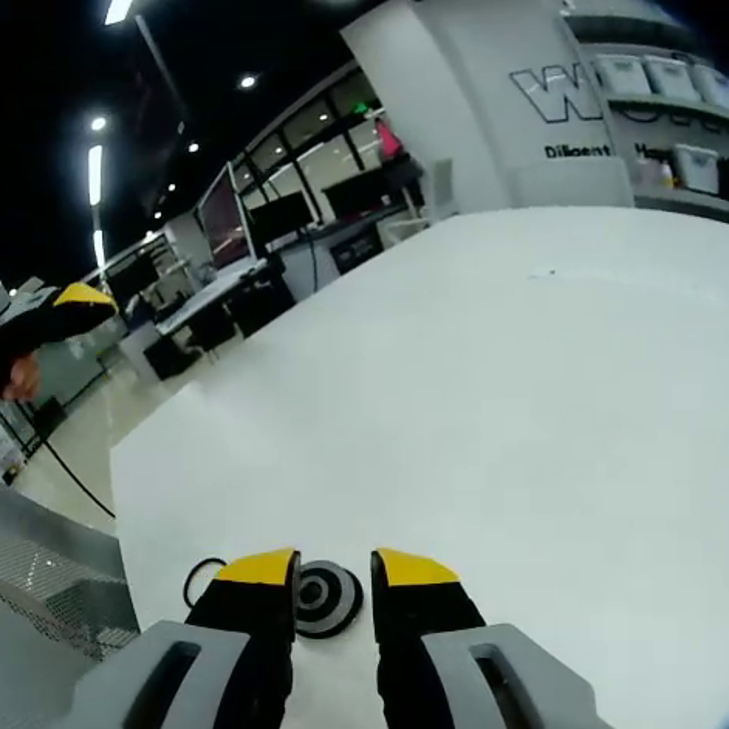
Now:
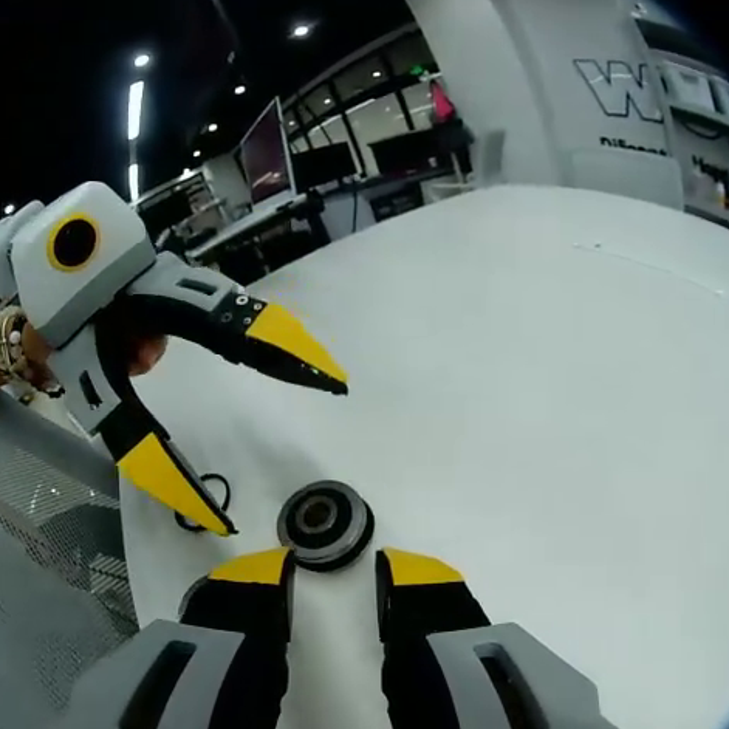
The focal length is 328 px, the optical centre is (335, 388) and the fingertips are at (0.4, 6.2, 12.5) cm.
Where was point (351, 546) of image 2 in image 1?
[343, 617]
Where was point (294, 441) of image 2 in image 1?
[281, 497]
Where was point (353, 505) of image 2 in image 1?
[342, 581]
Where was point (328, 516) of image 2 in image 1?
[321, 593]
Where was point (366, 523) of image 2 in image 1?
[354, 595]
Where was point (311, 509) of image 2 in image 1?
[306, 589]
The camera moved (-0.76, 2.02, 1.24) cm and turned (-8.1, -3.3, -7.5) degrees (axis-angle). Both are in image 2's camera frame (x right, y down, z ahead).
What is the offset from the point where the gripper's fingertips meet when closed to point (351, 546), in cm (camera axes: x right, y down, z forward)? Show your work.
In image 1: (343, 617)
Lens distortion: too large to triangulate
Depth by eye ≈ 12.6 cm
Right of the camera ≈ 0.7 cm
Down from the camera ≈ 6.6 cm
Offset = (right, down, depth) − fingertips = (0.7, 6.6, 12.6) − (0.4, 6.2, 12.5) = (0.3, 0.4, 0.1) cm
If I closed now, would that point be between the fingertips? yes
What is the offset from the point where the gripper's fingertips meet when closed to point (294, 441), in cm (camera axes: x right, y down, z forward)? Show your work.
In image 1: (281, 497)
Lens distortion: too large to triangulate
Depth by eye ≈ 21.0 cm
Right of the camera = (x − centre x) × depth ÷ focal length = (294 − 335) × 21.0 ÷ 328 = -2.6 cm
Down from the camera = (y − centre y) × depth ÷ focal length = (441 − 388) × 21.0 ÷ 328 = 3.4 cm
Offset = (right, down, depth) − fingertips = (-2.6, 3.4, 21.0) − (0.4, 6.2, 12.5) = (-3.0, -2.8, 8.5) cm
If I closed now, would that point be between the fingertips? no
